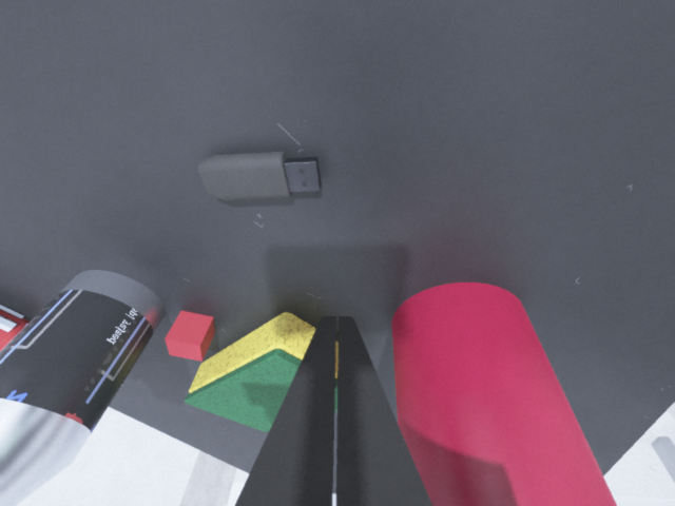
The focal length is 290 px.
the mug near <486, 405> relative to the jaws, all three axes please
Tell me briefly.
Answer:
2 in right, 1 in down and 1 in back, gripper frame.
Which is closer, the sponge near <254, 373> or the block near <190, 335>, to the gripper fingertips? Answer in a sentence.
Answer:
It's the sponge.
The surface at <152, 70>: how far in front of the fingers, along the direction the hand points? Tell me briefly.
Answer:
1 in along the approach axis.
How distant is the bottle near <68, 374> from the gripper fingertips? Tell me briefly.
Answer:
Looks like 5 in.
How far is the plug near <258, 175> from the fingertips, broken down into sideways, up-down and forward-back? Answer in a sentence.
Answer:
Head 1 in left, 2 in up and 1 in forward.
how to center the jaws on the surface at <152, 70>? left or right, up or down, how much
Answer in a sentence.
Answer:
Shift 2 in left and 3 in up.
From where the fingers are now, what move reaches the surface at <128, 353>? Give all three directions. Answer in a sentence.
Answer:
I'd say 4 in left, 2 in down and 1 in forward.
